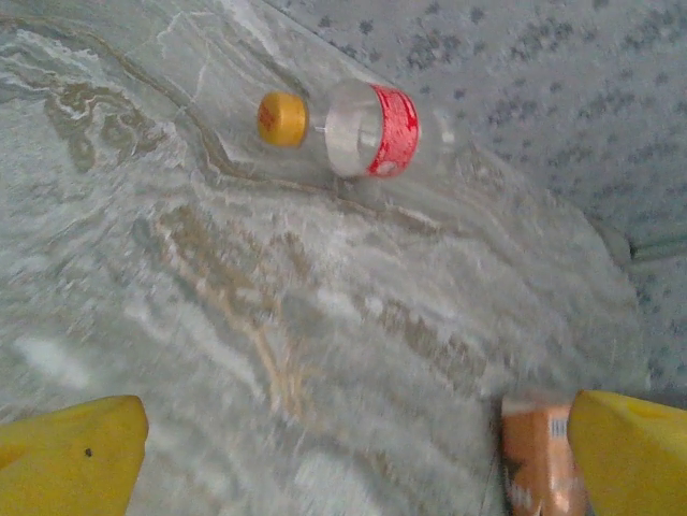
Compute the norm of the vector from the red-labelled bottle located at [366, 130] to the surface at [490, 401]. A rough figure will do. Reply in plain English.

Somewhere around 24 centimetres.

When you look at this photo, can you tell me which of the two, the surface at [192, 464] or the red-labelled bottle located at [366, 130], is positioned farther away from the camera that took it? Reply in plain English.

I'd go with the red-labelled bottle located at [366, 130].

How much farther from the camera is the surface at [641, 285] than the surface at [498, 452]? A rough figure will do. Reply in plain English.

34 centimetres more distance.

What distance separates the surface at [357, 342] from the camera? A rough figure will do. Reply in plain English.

I'd say 28 centimetres.

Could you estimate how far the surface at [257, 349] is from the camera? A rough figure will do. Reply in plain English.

24 centimetres from the camera.

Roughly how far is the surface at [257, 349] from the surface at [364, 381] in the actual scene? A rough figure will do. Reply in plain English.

approx 8 centimetres

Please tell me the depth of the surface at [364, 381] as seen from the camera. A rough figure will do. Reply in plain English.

28 centimetres, roughly.

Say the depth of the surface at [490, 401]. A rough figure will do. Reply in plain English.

I'd say 35 centimetres.

